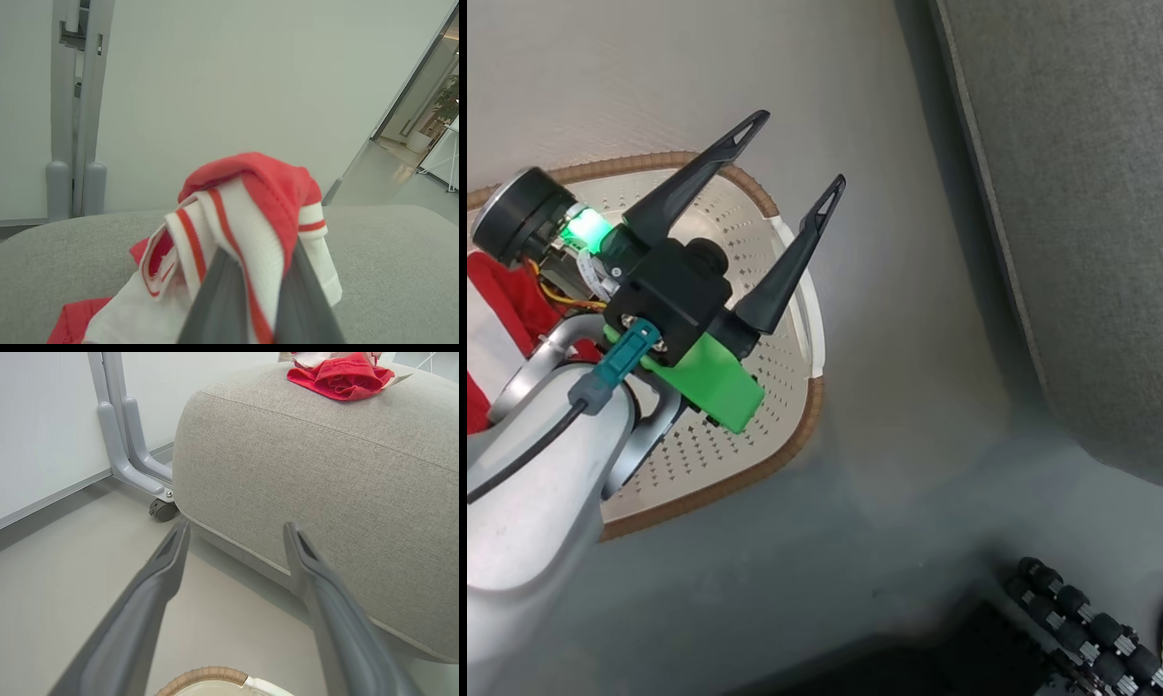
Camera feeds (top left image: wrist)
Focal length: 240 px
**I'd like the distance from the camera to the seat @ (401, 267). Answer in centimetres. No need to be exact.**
Approximately 35cm.

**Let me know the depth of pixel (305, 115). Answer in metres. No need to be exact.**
Approximately 0.72m.

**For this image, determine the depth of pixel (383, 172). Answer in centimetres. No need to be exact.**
Approximately 245cm.

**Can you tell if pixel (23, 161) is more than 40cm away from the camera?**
Yes.

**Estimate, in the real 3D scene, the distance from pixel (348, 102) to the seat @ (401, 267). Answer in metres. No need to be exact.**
Approximately 0.58m.

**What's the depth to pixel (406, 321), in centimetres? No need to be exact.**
Approximately 26cm.

